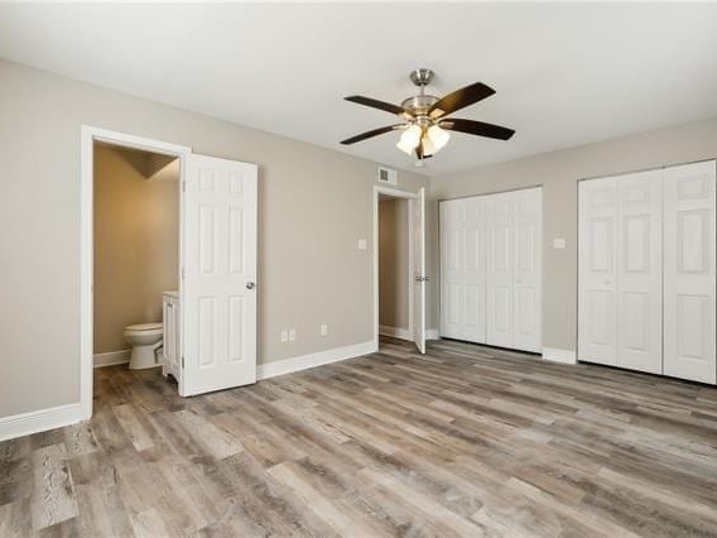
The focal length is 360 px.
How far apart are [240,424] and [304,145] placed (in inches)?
115

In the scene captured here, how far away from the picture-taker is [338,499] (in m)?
1.78

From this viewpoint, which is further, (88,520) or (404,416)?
(404,416)

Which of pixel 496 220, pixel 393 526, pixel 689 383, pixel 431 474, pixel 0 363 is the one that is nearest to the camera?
pixel 393 526

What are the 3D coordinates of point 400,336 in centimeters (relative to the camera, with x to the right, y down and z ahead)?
(68, 108, 573)

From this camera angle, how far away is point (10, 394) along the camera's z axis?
2520 millimetres

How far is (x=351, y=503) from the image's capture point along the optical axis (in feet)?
5.76

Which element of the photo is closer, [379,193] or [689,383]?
[689,383]

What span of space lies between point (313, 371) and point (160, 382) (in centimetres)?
149

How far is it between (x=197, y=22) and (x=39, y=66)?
1.38 m

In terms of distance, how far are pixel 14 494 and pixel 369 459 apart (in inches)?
70.9

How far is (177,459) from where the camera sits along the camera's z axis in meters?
2.19

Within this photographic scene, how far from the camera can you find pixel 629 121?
3361mm

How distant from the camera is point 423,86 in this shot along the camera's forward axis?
2.66 meters

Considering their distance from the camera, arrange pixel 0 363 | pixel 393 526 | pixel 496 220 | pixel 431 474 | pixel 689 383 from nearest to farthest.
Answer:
pixel 393 526 → pixel 431 474 → pixel 0 363 → pixel 689 383 → pixel 496 220

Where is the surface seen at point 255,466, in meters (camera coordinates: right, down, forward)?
(-0.58, 1.13, 2.09)

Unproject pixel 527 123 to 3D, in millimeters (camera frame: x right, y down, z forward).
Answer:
(1635, -1411, 3419)

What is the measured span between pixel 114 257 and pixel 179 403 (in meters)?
2.32

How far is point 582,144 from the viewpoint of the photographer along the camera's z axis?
13.2 feet

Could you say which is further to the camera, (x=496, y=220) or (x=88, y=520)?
(x=496, y=220)

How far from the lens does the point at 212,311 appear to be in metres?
3.34

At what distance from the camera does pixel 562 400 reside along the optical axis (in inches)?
118

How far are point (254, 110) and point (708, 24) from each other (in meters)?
3.21
